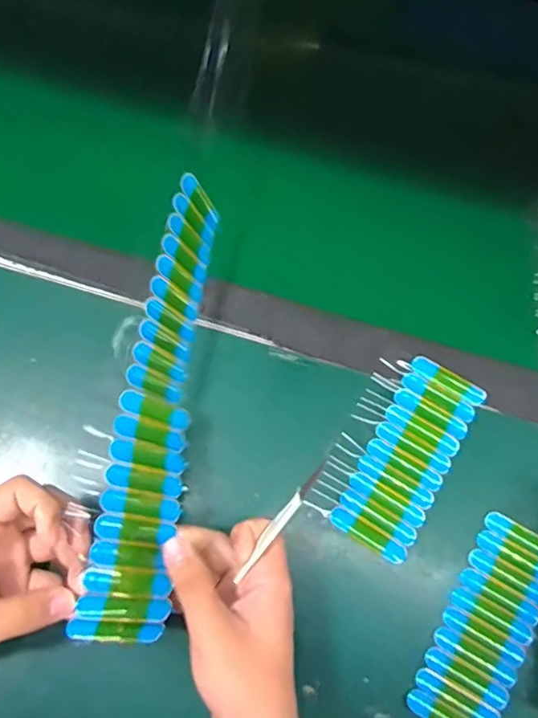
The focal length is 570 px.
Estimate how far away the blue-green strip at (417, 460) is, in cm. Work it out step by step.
Opposite edges: (451, 371), (363, 544)
Physical size ≈ 15.1 cm
Size in pixels = √((451 − 363)² + (544 − 371)²) = 194 px
Distance = focal length × physical size / size in pixels = 570 × 15.1 / 194 = 44.4 cm
